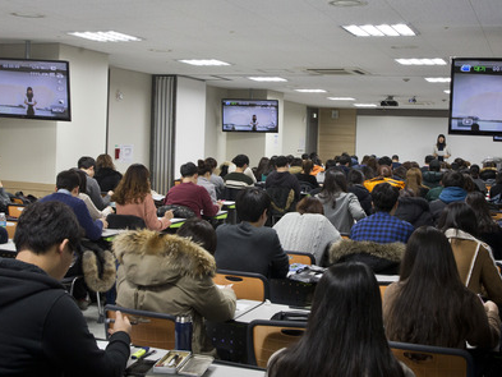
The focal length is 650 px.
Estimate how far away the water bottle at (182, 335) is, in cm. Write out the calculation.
Endpoints: (184, 315), (184, 350)
Real span ≈ 15.3 cm
Span in the image = 350 − 315 = 35 px
Distance = focal length × real span ÷ span in the image = 650 × 15.3 ÷ 35 = 284.1 cm
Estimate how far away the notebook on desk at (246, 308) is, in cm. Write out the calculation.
Endpoints: (234, 318), (263, 301)
Real span ≈ 18.1 cm
Span in the image = √((263 − 234)² + (318 − 301)²) = 34 px
Distance = focal length × real span ÷ span in the image = 650 × 18.1 ÷ 34 = 346.0 cm
